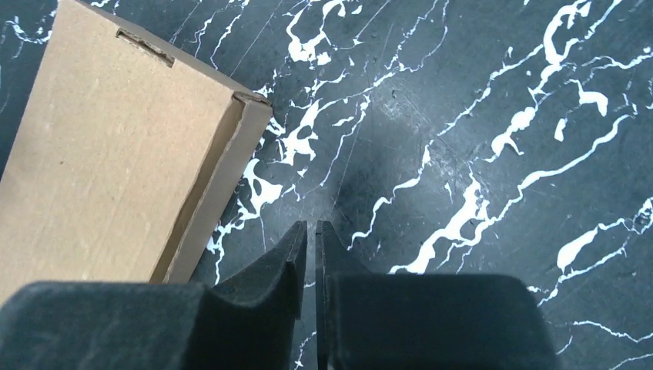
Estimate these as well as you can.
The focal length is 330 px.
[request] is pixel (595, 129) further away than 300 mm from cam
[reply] No.
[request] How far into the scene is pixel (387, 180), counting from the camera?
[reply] 187 mm.
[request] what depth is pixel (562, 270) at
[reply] 179 mm.
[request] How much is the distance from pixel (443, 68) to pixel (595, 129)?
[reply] 83 mm.
